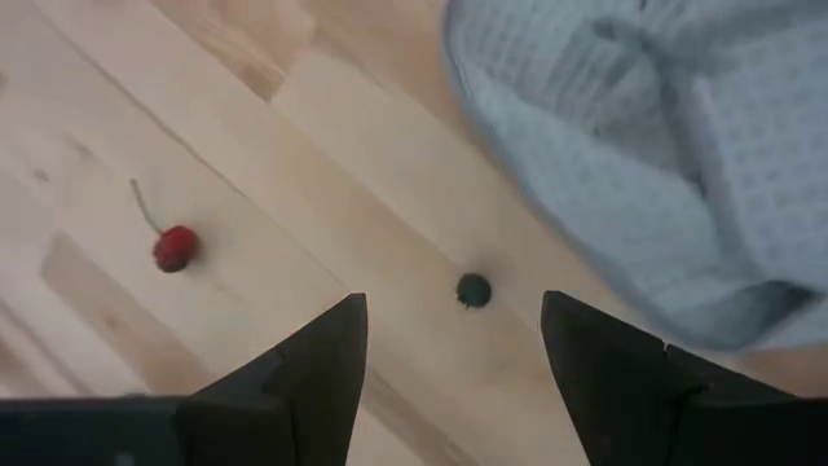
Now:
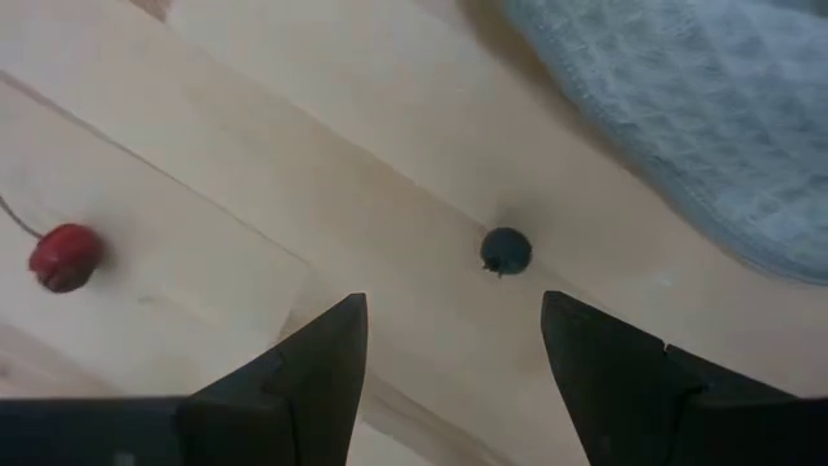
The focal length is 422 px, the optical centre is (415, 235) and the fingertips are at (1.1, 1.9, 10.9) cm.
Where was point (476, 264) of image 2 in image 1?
[452, 296]
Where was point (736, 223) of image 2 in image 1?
[645, 295]
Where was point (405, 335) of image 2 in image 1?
[398, 344]
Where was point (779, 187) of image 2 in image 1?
[667, 275]
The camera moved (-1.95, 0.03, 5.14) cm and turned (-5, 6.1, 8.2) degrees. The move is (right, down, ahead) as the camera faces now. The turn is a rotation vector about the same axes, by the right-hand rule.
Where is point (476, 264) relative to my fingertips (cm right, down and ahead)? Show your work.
Match in image 1: (452, 296)
Lens distortion: small
Corrected for the turn = (452, 296) rotated by (5, -6.1, -8.2) degrees = (413, 256)
Disparity in x = 413 - 476 = -63 px
Pixels from centre = 413 - 415 = -2 px
Depth = (focal length × move right - pixels from centre × move ahead) / disparity = (422 × (-1.95) - (-2) × 5.14) / (-63) = (-822.9 - (-10.28)) / (-63) = -812.62 / (-63) = 12.9 cm
Right of the camera = (x - centre x) × depth / focal length = (476 - 415) × 12.9 / 422 = 1.9 cm
Down from the camera = (y - centre y) × depth / focal length = (264 - 235) × 12.9 / 422 = 0.9 cm
From the fingertips = (right, down, depth) - fingertips = (1.9, 0.9, 12.9) - (1.1, 1.9, 10.9) = (0.8, -1.0, 2.0) cm
Between the fingers? no
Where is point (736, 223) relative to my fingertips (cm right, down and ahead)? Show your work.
Match in image 1: (645, 295)
Lens distortion: small
Corrected for the turn = (645, 295) rotated by (5, -6.1, -8.2) degrees = (592, 227)
Disparity in x = 592 - 736 = -144 px
Pixels from centre = 592 - 415 = 177 px
Depth = (focal length × move right - pixels from centre × move ahead) / disparity = (422 × (-1.95) - 177 × 5.14) / (-144) = (-822.9 - 909.78) / (-144) = -1732.68 / (-144) = 12.0 cm
Right of the camera ≈ 9.3 cm
Down from the camera ≈ -0.4 cm
From the fingertips = (right, down, depth) - fingertips = (9.3, -0.4, 12.0) - (1.1, 1.9, 10.9) = (8.2, -2.3, 1.1) cm
Between the fingers? no
